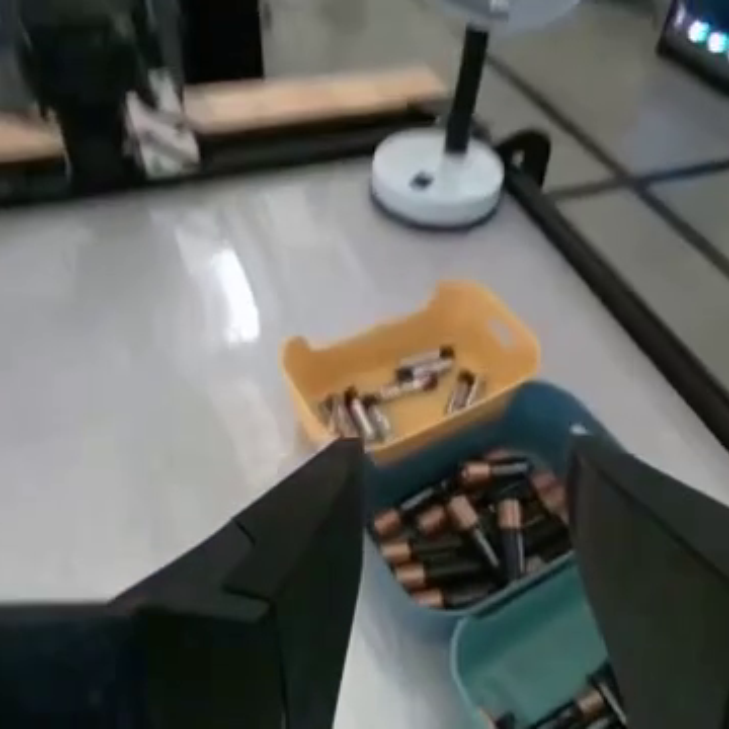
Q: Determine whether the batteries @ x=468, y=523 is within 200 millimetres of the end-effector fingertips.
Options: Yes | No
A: No
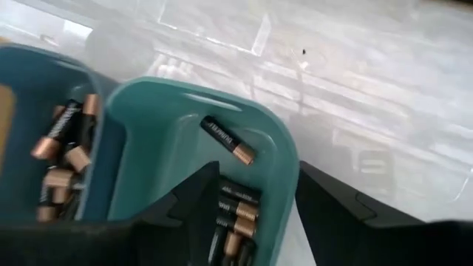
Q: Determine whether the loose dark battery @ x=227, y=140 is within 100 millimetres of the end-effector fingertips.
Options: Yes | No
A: Yes
